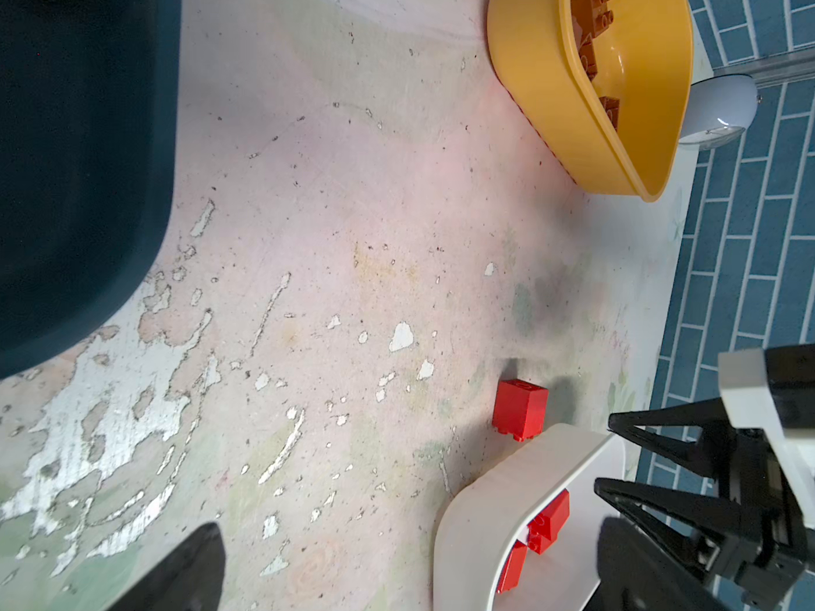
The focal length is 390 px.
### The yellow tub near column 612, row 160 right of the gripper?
Yes.

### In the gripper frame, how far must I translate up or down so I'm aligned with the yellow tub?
4.2 cm up.

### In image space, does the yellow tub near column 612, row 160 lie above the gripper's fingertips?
Yes.

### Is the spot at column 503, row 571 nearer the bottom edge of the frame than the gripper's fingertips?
Yes.

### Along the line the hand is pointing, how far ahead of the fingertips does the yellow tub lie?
Roughly 26.2 cm.

